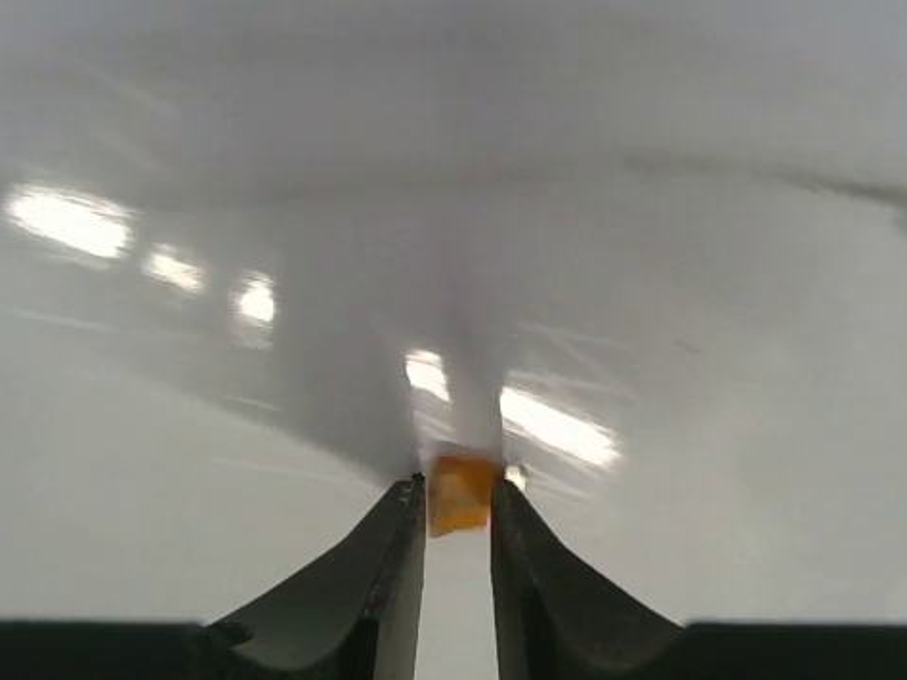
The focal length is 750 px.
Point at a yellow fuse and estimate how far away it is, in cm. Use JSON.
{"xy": [463, 480], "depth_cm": 15.2}
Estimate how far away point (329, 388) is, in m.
0.14
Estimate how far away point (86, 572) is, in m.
0.16
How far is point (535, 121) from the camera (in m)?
0.11
